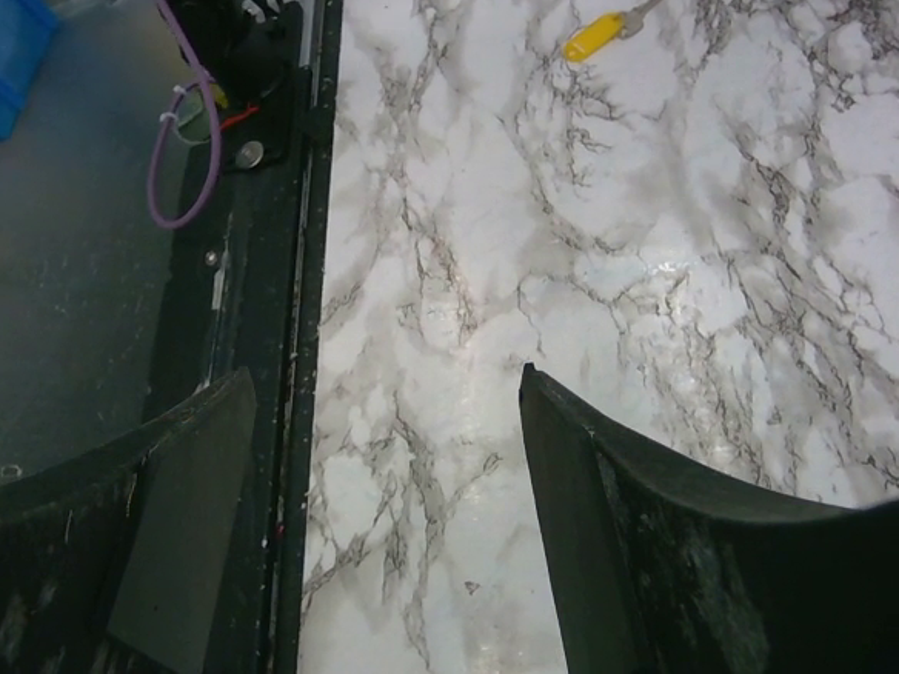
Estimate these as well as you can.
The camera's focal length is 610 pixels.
Which way does the yellow-headed key near [602, 31] travel if it's shoved inward, toward the photo's middle, right or left?
Answer:
Left.
If the gripper slid straight sideways into the yellow-headed key near [602, 31], which side of the yellow-headed key near [602, 31], as the camera sees it, would not take the hit, left or right?
Answer:
Right.
